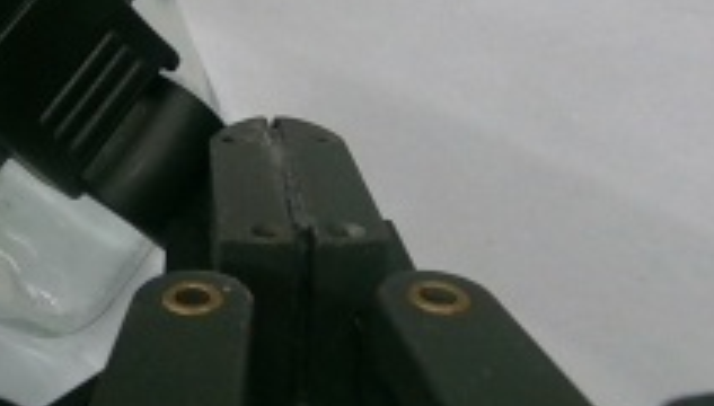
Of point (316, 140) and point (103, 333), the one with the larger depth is point (103, 333).
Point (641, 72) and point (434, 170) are 5.0 cm apart.
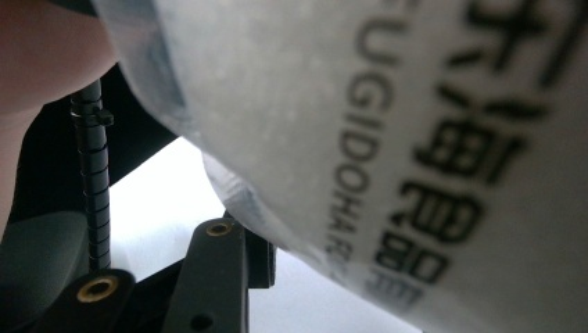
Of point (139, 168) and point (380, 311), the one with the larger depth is point (139, 168).
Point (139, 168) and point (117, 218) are 6.9 cm apart.
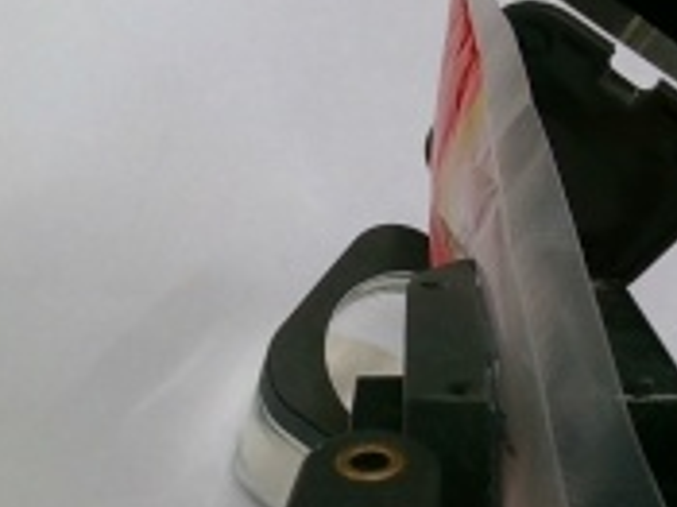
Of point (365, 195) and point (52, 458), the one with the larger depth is point (365, 195).
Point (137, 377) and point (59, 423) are 2.9 cm apart.
